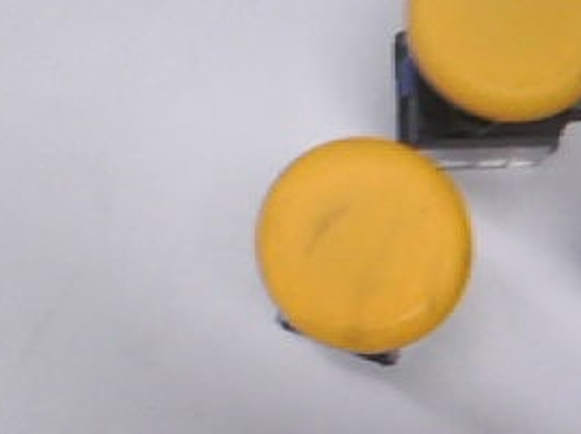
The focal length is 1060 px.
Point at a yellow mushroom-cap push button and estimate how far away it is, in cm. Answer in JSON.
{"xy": [363, 236], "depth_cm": 18.1}
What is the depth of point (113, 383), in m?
0.251
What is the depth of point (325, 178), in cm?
18.2
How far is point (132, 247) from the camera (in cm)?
25.3
